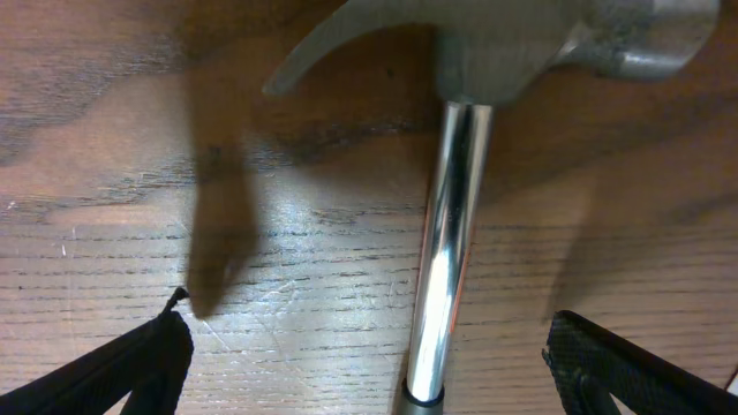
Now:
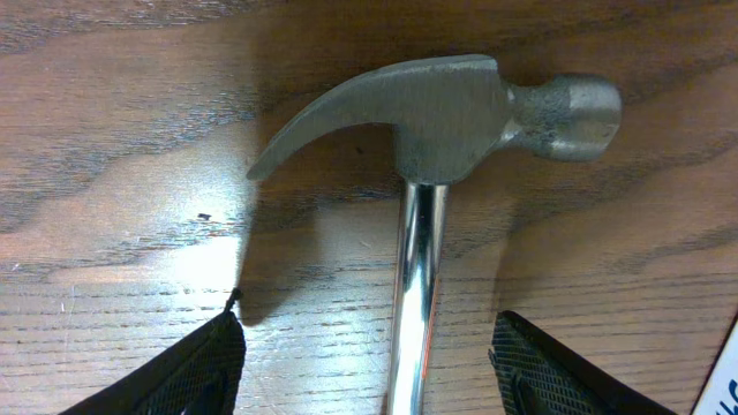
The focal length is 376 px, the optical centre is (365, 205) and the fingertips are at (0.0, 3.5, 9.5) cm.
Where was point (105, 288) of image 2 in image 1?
[108, 231]
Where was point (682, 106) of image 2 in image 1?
out of view
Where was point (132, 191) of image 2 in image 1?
[133, 119]
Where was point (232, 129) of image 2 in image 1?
[243, 46]
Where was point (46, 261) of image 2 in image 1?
[43, 199]
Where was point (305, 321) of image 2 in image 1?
[322, 270]
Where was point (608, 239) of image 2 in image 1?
[665, 184]
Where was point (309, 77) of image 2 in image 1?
out of view
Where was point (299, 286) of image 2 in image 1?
[317, 231]
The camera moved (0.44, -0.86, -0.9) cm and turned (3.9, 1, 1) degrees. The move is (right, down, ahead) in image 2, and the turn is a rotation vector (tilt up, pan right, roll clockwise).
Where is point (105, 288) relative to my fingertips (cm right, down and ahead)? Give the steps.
Match in image 1: (108, 231)
Lens distortion: small
Corrected for the turn = (108, 231) rotated by (-3.9, -1, -1) degrees = (97, 262)
Parallax in y = 262 - 288 = -26 px
Pixels from centre = 262 - 205 = 57 px
Depth = (focal length · move down - pixels from centre · move ahead) / parallax = (376 · (-0.86) - 57 · (-0.9)) / (-26) = (-323.36 - (-51.3)) / (-26) = -272.06 / (-26) = 10.5 cm
Right of the camera ≈ -7.4 cm
Down from the camera ≈ 2.4 cm
From the fingertips = (right, down, depth) - fingertips = (-7.4, 2.4, 10.5) - (0.0, 3.5, 9.5) = (-7.4, -1.1, 1.0) cm
Between the fingers? no
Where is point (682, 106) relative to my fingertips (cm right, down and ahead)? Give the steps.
Match in image 1: out of view, so can't triangulate
Depth by eye ≈ 7.9 cm
Right of the camera = (x - centre x) · depth / focal length = (682 - 365) · 7.9 / 376 = 6.7 cm
Down from the camera = (y - centre y) · depth / focal length = (106 - 205) · 7.9 / 376 = -2.1 cm
From the fingertips = (right, down, depth) - fingertips = (6.7, -2.1, 7.9) - (0.0, 3.5, 9.5) = (6.7, -5.6, -1.6) cm
Between the fingers? no
